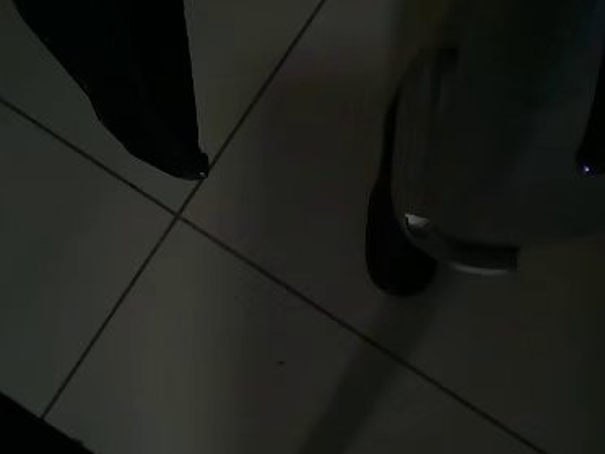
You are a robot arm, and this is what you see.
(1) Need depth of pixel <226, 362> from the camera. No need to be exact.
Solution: 26 in
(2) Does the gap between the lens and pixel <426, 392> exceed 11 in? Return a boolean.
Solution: true
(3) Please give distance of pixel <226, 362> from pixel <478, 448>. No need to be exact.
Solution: 10 in
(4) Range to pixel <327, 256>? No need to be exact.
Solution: 26 in
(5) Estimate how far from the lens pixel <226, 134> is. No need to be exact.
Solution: 27 in
